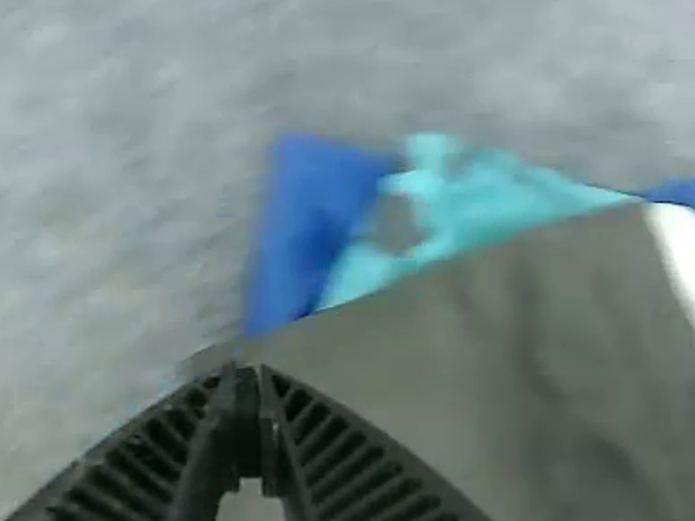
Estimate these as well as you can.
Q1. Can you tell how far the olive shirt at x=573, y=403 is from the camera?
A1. 24.5 cm.

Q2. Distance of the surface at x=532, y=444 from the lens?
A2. 24.8 cm.

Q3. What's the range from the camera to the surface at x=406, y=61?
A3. 28.1 cm.

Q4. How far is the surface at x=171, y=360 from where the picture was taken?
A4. 27.8 cm.

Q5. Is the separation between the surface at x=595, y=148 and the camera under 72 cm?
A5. Yep.

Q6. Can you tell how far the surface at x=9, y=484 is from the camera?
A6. 27.2 cm.

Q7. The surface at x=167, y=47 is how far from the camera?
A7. 26.3 cm.

